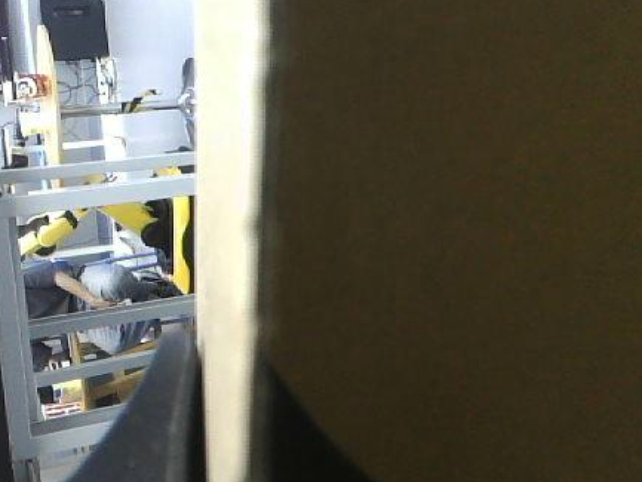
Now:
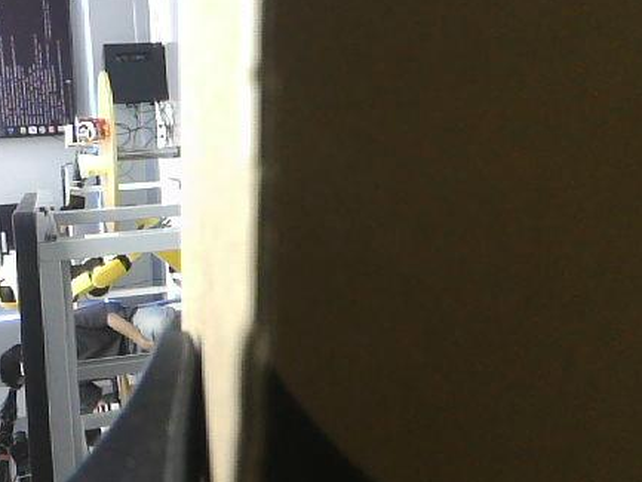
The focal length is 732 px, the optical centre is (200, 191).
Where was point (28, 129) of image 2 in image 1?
out of view
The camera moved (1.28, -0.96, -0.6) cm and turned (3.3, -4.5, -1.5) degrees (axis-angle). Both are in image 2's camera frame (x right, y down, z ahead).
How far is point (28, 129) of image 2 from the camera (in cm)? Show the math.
In image 1: out of view, so can't triangulate
Estimated depth ≈ 494.8 cm
